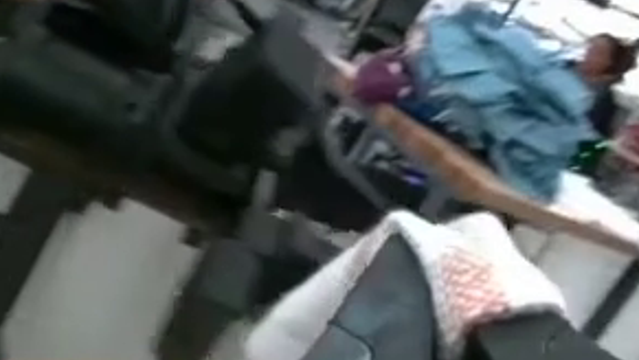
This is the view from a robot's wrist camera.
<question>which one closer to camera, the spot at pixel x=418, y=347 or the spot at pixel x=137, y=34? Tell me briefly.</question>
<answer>The closer one is the spot at pixel x=418, y=347.</answer>
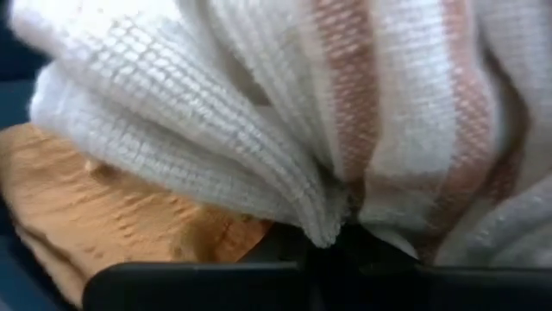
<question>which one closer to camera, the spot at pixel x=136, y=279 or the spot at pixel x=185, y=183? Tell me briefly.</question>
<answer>The closer one is the spot at pixel x=136, y=279.</answer>
